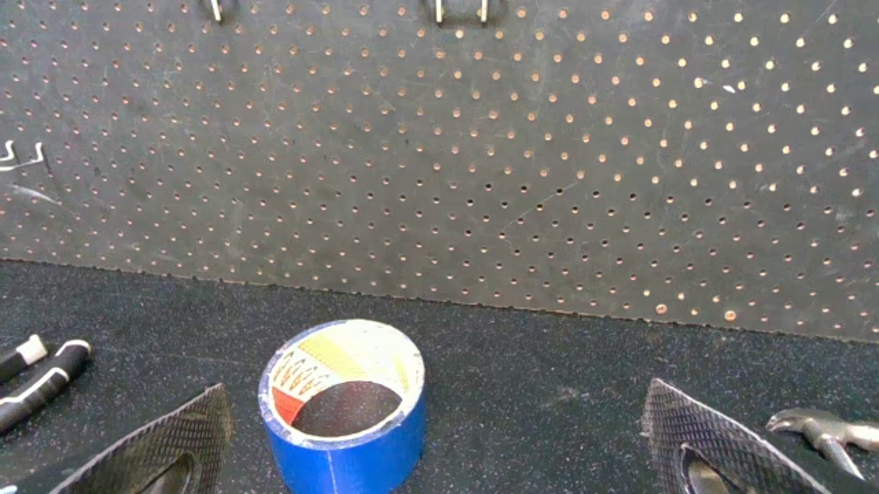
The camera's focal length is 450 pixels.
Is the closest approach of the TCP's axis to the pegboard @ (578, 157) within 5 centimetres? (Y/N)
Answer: N.
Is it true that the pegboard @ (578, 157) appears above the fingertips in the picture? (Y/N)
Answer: Y.
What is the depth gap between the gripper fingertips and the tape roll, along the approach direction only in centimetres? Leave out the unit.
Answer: 14.6
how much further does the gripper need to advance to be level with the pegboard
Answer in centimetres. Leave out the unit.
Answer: 23.7
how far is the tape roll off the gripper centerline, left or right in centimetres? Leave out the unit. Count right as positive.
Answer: -5.9
